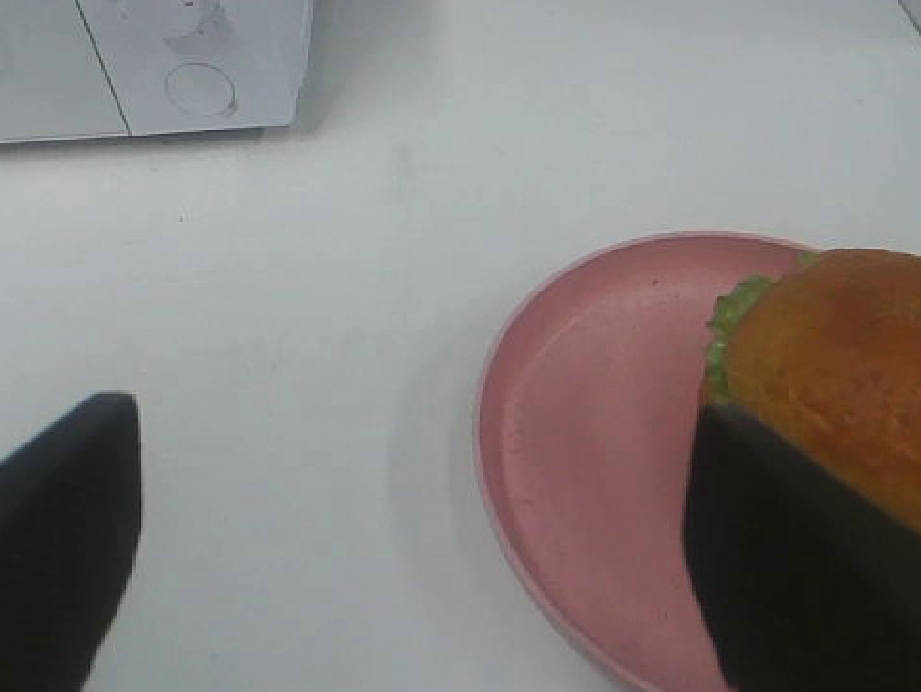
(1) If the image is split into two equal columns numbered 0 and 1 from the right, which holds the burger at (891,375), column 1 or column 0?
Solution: column 0
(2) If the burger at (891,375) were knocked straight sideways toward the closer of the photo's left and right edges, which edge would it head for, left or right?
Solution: right
